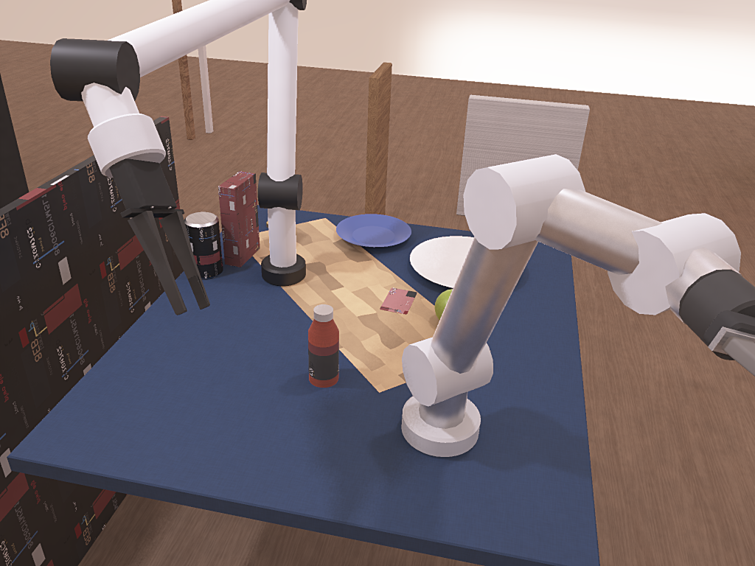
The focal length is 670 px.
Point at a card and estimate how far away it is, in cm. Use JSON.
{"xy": [398, 301], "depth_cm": 130.0}
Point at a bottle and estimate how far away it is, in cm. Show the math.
Position in the image: (323, 348)
Endpoints: (308, 346), (338, 346)
Size in the image = 338 - 308 = 30 px
Actual size ~ 4.7 cm
Distance = focal length * actual size / size in the image = 670 * 4.7 / 30 = 105.0 cm
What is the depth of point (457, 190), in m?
3.461
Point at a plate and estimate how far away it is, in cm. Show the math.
Position in the image: (373, 230)
Endpoints: (336, 230), (411, 230)
Size in the image = 411 - 336 = 75 px
Actual size ~ 17.1 cm
Distance = focal length * actual size / size in the image = 670 * 17.1 / 75 = 152.8 cm
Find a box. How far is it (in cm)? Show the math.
Position in the image: (239, 218)
Endpoints: (236, 173), (241, 265)
Size in the image = sqrt((241 - 236)**2 + (265 - 173)**2) = 92 px
Actual size ~ 18.9 cm
Distance = focal length * actual size / size in the image = 670 * 18.9 / 92 = 137.6 cm
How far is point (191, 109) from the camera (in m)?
3.911
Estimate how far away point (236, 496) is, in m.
0.871
